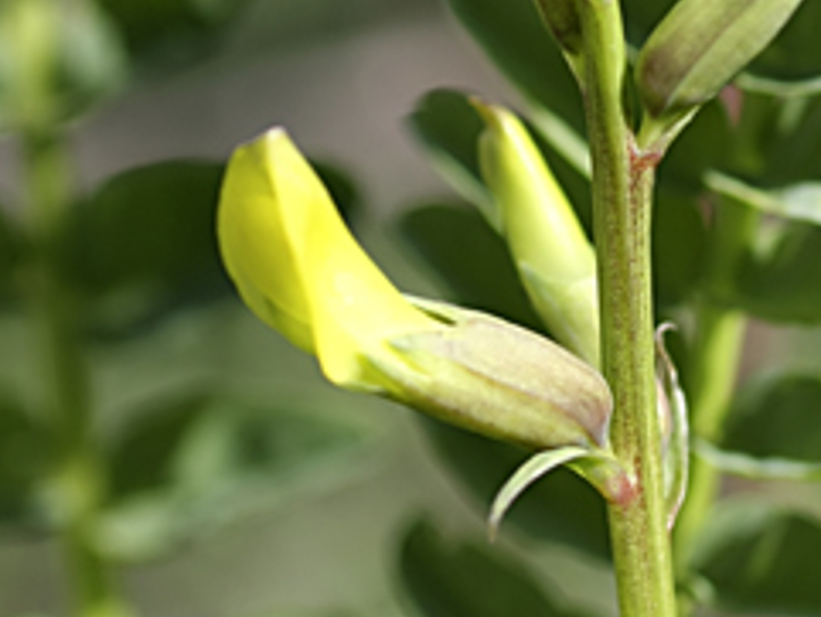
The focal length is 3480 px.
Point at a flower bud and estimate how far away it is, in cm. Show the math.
Location: (390, 322)
Edges: (223, 202), (608, 461)
Size in the image = sqrt((608 - 223)**2 + (461 - 202)**2) = 464 px
Physical size ~ 2.3 cm
Distance = focal length * physical size / size in the image = 3480 * 2.3 / 464 = 17.2 cm
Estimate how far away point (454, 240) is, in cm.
21.5
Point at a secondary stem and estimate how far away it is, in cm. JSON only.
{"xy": [645, 536], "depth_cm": 16.8}
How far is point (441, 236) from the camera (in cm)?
21.5
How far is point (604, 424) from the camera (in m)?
0.17
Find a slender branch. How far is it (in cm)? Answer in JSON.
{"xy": [86, 506], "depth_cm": 26.3}
